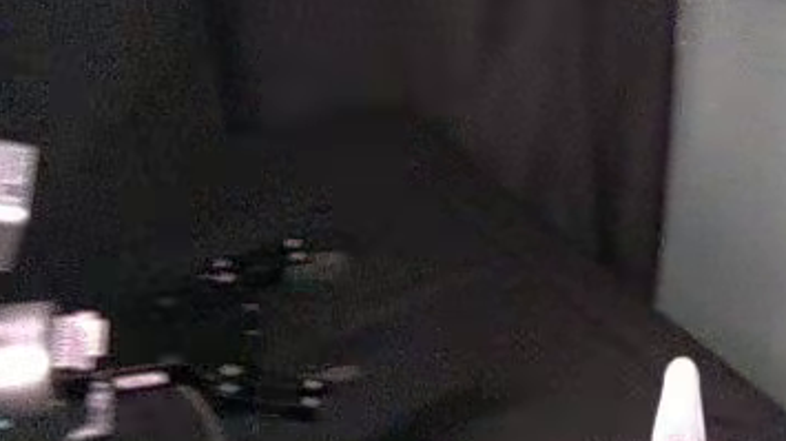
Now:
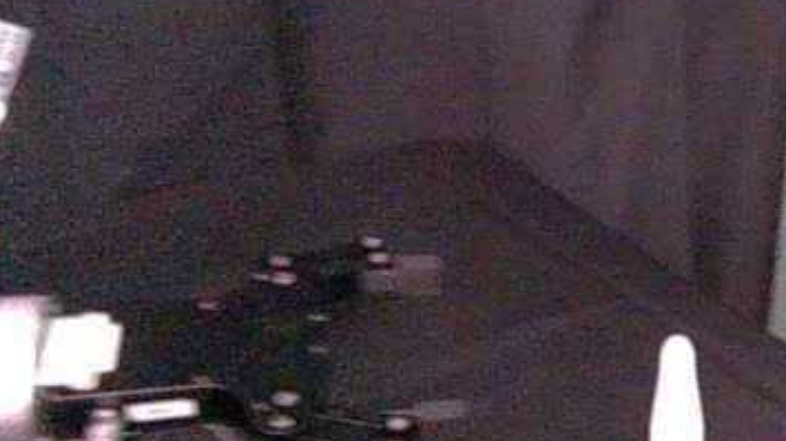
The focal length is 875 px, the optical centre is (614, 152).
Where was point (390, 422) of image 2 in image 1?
[309, 383]
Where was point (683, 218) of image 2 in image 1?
[581, 165]
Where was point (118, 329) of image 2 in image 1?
[105, 323]
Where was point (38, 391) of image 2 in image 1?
[52, 372]
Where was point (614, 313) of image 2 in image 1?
[503, 269]
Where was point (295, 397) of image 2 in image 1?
[237, 369]
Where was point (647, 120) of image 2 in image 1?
[548, 82]
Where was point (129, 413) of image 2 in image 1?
[117, 383]
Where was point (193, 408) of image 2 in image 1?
[164, 378]
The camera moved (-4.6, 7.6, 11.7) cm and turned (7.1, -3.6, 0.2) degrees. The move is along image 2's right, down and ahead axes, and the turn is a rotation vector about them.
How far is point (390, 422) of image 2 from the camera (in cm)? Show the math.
In image 1: (309, 383)
Lens distortion: small
Corrected for the turn = (309, 383) rotated by (-7.1, 3.6, -0.2) degrees = (359, 499)
Shift in y = 499 − 422 = 77 px
Pixels from centre = 499 − 152 = 347 px
Depth = (focal length × move down − pixels from centre × move ahead) / shift = (875 × 7.6 − 347 × 11.7) / 77 = (6650 − 4059.9) / 77 = 2590.1 / 77 = 33.6 cm
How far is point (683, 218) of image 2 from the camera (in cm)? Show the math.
In image 1: (581, 165)
Lens distortion: small
Corrected for the turn = (581, 165) rotated by (-7.1, 3.6, -0.2) degrees = (636, 274)
Shift in y = 274 − 218 = 56 px
Pixels from centre = 274 − 152 = 122 px
Depth = (focal length × move down − pixels from centre × move ahead) / shift = (875 × 7.6 − 122 × 11.7) / 56 = (6650 − 1427.4) / 56 = 5222.6 / 56 = 93.3 cm
